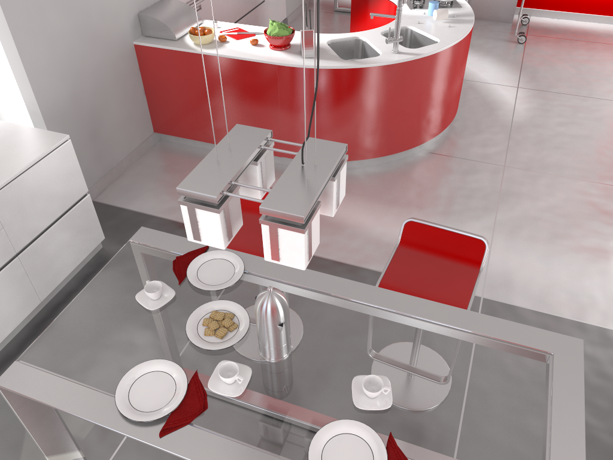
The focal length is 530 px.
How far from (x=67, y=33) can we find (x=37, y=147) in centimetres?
98

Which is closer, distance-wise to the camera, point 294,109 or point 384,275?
point 384,275

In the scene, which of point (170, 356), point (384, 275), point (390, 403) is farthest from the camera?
point (384, 275)

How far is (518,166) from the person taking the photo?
4.27 meters

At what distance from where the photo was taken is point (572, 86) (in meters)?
5.33

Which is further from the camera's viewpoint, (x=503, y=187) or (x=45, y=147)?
(x=503, y=187)

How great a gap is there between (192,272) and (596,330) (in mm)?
2345

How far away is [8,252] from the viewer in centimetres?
280

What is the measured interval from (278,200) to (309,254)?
0.15 meters

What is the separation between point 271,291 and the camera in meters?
1.54

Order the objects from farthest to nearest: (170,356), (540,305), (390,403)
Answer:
(540,305) > (170,356) > (390,403)

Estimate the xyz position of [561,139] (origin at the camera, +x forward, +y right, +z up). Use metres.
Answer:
(4.57, 2.19, 0.78)

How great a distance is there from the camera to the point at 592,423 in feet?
8.47

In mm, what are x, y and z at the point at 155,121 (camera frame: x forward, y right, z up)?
(4509, -1284, 918)

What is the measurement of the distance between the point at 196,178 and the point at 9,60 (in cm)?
269

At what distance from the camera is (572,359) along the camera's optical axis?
1677mm

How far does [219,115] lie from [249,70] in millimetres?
516

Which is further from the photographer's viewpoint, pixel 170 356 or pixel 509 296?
pixel 509 296

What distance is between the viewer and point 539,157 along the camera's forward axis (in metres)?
4.36

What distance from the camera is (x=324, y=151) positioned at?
1.27 m

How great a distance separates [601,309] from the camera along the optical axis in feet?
10.2

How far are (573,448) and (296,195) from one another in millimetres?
1061

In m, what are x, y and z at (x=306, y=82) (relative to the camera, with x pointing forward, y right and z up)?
(3.78, 0.00, 1.05)
